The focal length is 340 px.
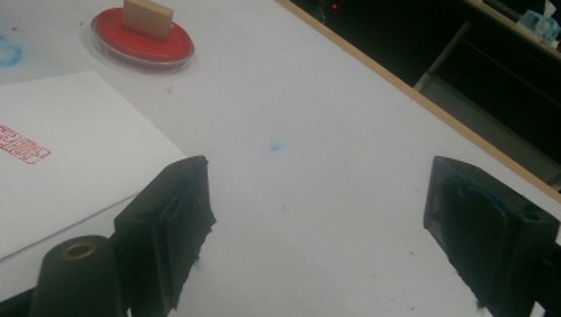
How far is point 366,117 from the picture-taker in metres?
0.365

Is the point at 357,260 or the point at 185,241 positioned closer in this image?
the point at 185,241

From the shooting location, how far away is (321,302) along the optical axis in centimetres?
18.6

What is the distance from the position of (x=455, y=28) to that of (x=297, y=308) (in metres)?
1.592

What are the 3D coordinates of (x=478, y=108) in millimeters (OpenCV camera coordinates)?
(861, -217, 1443)

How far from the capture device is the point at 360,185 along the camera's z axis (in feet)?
0.908

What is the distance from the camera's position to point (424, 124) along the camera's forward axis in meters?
0.411

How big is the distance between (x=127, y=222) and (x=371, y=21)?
1822 millimetres

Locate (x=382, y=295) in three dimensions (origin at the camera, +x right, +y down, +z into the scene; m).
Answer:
(0.063, 0.085, 0.205)

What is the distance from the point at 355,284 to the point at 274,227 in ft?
0.200

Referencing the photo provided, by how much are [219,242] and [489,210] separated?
14.7 centimetres

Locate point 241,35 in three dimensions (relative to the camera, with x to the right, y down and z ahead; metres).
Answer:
(-0.044, -0.140, 0.392)

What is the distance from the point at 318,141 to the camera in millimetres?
299

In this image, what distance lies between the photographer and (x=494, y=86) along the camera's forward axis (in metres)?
1.379

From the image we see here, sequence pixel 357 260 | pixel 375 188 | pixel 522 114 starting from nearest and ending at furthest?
pixel 357 260, pixel 375 188, pixel 522 114

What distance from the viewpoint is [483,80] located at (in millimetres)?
1400

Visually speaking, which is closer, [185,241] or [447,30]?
[185,241]

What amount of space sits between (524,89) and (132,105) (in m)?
1.533

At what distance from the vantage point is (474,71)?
1.416 m

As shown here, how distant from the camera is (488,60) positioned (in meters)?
1.370

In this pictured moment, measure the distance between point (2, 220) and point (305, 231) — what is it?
0.157m

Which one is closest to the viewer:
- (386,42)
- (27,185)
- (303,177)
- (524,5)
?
(27,185)
